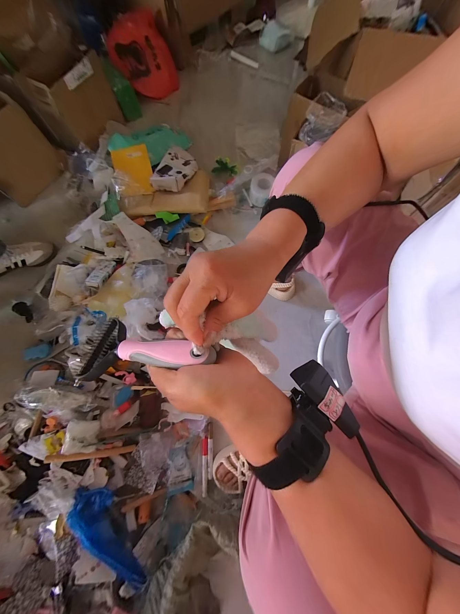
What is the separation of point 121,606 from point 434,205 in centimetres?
119.4

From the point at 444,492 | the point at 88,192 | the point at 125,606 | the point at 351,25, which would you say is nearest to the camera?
the point at 444,492

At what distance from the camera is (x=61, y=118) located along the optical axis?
0.80m

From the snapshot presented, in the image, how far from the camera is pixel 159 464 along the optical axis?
568mm

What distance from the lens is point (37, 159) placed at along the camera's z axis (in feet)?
2.60

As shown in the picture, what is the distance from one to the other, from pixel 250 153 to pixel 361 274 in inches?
33.61

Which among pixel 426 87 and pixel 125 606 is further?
pixel 125 606

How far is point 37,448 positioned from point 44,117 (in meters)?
1.11

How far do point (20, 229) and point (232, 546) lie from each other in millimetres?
1181

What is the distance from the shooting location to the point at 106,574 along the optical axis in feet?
1.60

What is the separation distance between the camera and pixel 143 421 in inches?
24.59

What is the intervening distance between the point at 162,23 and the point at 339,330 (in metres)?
1.36

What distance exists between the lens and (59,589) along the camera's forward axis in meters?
0.52

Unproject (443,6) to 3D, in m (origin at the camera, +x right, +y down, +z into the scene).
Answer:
(0.713, -1.002, 0.712)

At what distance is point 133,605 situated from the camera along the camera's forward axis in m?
0.48

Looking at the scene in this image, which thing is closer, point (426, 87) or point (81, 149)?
point (426, 87)

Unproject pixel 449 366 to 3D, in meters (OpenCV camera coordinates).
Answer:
(0.156, 0.042, 0.152)

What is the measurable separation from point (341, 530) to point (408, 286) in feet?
0.65

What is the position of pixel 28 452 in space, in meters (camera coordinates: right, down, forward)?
(-0.495, 0.359, 0.525)

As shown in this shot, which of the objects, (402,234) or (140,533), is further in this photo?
(140,533)

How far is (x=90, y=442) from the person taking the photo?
0.53 metres

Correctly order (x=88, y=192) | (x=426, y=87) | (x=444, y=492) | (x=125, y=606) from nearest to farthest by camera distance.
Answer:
(x=426, y=87), (x=444, y=492), (x=125, y=606), (x=88, y=192)

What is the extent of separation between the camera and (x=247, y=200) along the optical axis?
0.85 meters
